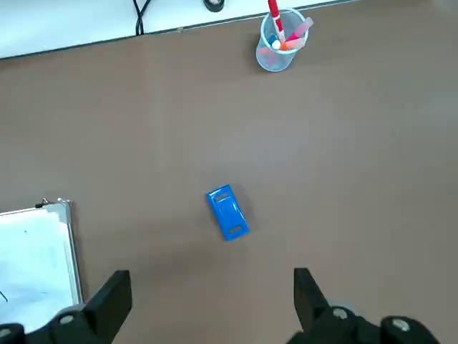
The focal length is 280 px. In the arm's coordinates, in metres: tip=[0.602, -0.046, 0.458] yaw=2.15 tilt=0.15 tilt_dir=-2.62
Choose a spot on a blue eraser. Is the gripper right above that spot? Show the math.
Blue eraser: pixel (222, 198)
Spot straight below the gripper: (224, 207)
Error right in the image: about -0.006 m
Error up in the image: about 0.018 m
Image right, in the arm's axes = (cos(yaw), sin(yaw)) = (cos(2.15), sin(2.15)) = (-0.547, 0.837)
Image up, in the arm's axes = (-sin(yaw), cos(yaw)) = (-0.837, -0.547)
Move = error right * image right + error up * image up = -0.006 * (-0.547, 0.837) + 0.018 * (-0.837, -0.547) = (-0.012, -0.015) m
New position = tip + move = (0.602, -0.046) + (-0.012, -0.015) = (0.590, -0.061) m
Length of the move = sqrt((-0.012)^2 + (-0.015)^2) = 0.019 m
Lined up (within 0.02 m)? 0.019 < 0.02, so yes
